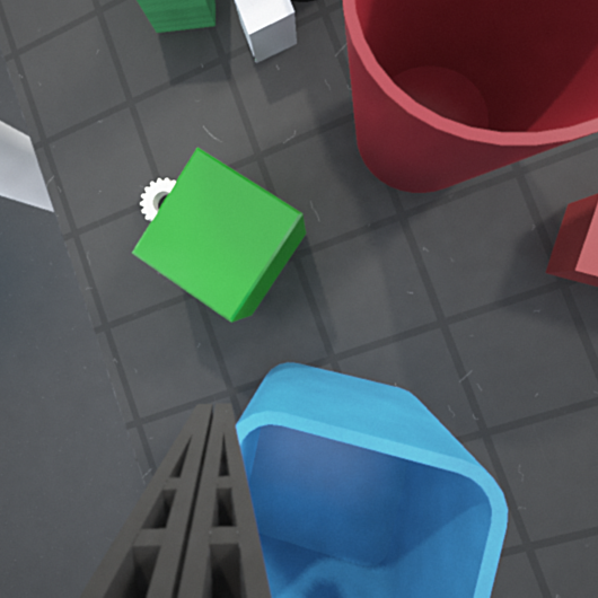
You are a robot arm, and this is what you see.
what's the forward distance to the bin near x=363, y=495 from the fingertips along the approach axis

Approx. 3.2 in.

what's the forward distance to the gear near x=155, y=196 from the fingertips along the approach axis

Approx. 5.0 in.

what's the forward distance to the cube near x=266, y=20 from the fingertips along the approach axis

Approx. 4.6 in.

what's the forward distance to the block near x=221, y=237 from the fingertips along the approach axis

Approx. 2.7 in.

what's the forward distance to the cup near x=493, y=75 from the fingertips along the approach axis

Approx. 3.9 in.

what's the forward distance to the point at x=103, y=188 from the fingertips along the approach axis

Approx. 5.5 in.

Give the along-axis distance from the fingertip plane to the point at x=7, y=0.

Approx. 6.8 in.

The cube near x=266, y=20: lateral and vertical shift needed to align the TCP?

0.7 in right and 5.6 in up.

